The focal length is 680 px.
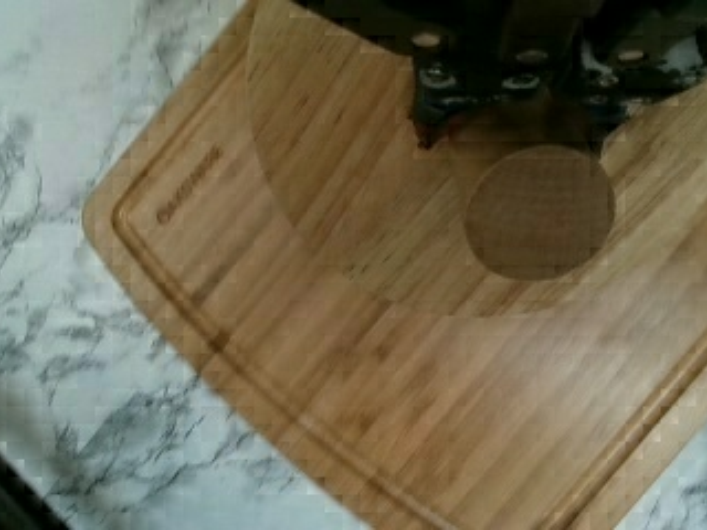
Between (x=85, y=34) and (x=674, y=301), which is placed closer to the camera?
(x=674, y=301)

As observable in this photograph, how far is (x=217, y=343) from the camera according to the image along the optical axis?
13.34 inches

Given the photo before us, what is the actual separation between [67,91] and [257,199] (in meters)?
0.141

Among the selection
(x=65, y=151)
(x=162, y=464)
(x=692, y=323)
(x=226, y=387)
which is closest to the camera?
(x=692, y=323)

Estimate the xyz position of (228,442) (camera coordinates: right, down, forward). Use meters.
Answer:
(-0.063, 0.090, 0.351)

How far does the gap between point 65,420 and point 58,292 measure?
0.069m

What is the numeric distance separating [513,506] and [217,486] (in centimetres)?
14.8

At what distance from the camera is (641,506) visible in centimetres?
30.6

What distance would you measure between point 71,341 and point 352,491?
0.174 meters

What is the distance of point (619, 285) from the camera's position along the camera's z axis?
0.297m

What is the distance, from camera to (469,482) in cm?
30.6

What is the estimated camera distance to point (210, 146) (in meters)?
0.349

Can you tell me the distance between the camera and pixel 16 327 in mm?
385

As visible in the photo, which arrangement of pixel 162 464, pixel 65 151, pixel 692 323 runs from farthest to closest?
pixel 65 151
pixel 162 464
pixel 692 323

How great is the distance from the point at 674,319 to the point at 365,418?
14.4cm

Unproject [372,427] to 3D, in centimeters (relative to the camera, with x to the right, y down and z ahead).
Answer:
(0.9, 7.5, 31.7)

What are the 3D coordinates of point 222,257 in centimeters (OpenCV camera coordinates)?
(-6.5, -0.4, 34.1)

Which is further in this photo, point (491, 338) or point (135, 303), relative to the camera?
point (135, 303)

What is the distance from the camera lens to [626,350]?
29.5 centimetres

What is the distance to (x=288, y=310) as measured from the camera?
331 millimetres

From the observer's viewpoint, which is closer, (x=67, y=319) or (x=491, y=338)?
(x=491, y=338)

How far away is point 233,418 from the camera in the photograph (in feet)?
1.152

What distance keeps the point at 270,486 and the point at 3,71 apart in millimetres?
282
